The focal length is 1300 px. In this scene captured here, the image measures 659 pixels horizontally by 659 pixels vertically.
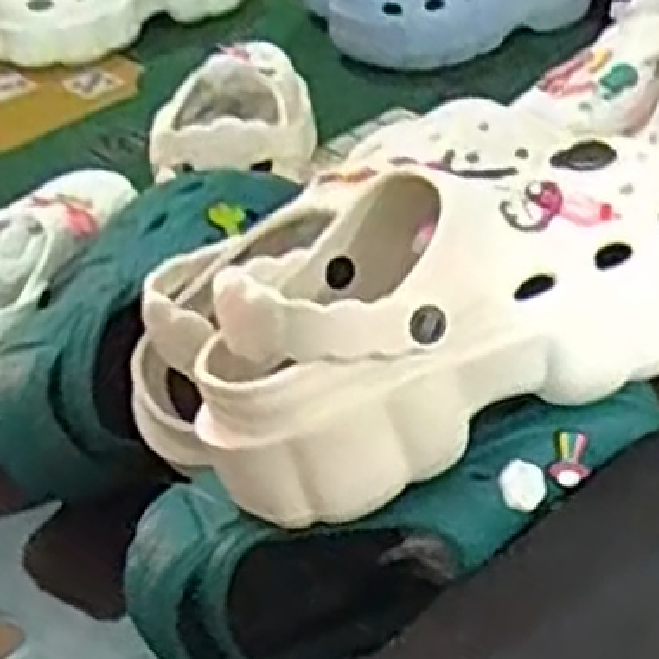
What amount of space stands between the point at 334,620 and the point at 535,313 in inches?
6.55

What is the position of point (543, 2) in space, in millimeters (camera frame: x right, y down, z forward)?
(193, -291, 1210)

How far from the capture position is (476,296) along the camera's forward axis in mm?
546

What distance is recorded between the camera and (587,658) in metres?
0.48

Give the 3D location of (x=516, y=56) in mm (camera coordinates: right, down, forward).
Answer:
(170, -245, 1217)

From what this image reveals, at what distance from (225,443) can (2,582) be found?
228mm

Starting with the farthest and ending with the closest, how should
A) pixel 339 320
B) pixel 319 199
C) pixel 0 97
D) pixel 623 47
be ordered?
pixel 0 97 → pixel 623 47 → pixel 319 199 → pixel 339 320

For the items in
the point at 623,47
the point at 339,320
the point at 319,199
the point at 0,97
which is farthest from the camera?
the point at 0,97

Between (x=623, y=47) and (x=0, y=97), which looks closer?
(x=623, y=47)

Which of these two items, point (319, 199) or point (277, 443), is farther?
point (319, 199)

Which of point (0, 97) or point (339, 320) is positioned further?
point (0, 97)

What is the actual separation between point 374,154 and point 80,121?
53.0 centimetres

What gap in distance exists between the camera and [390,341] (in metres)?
0.53

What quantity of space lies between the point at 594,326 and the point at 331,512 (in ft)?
0.46

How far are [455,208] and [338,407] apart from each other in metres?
0.10

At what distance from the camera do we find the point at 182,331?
63.3 cm

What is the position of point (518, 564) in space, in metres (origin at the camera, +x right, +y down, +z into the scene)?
(0.080, 0.100, 0.546)

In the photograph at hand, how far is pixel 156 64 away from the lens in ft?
4.02

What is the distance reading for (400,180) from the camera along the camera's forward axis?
23.59 inches

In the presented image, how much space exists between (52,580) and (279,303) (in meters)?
0.26

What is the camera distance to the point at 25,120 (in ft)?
3.87

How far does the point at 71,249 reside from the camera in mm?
828

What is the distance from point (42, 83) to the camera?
1209 mm
